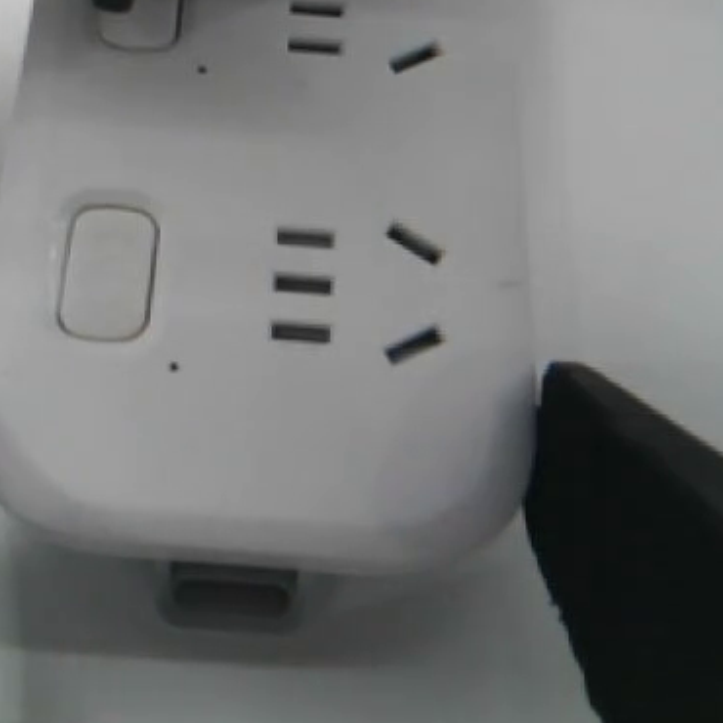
(1) Relative to the claw's center line in the wrist camera, how far up or down is the power strip at 266,438?
Solution: 14 millimetres up
(2) how far left or right do the fingers have to go to be in line with the power strip at 266,438
Solution: 1 millimetre right
(3) How far forward of the tool tip is the switches at 147,14, along the tool axis?
1) 5 millimetres
2) 11 millimetres
3) 22 millimetres
Solution: 3)
(4) how much do i slide the jaws over and up or down so they're lined up on the switches at 147,14
1) 14 millimetres left and 54 millimetres down
2) 14 millimetres left and 54 millimetres up
Solution: 2)
(5) How far is the power strip at 266,438 from where the picture was taken?
1) 103 millimetres
2) 47 millimetres
3) 493 millimetres
4) 225 millimetres
Solution: 1)
